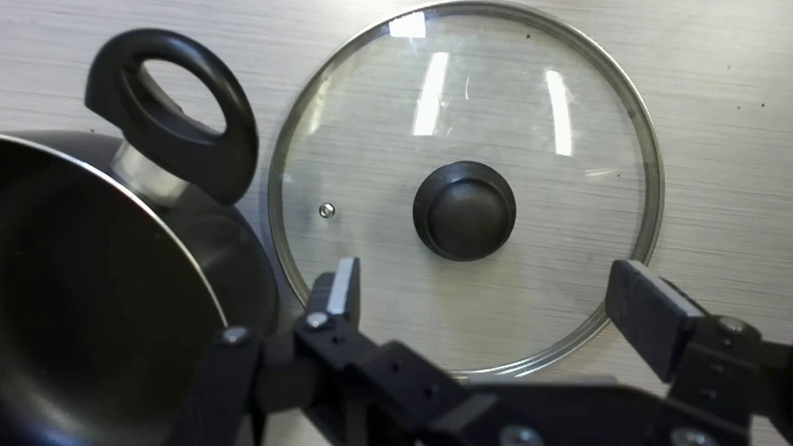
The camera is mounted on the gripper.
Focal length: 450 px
Can you estimate how wide the round black knob at pixel (463, 202) actually is? I need it in m. No need to be exact.

About 0.05 meters across.

What's the camera depth reading for the round black knob at pixel (463, 202)? I need it in m. No need to be exact.

The camera is 0.24 meters from the round black knob at pixel (463, 202).

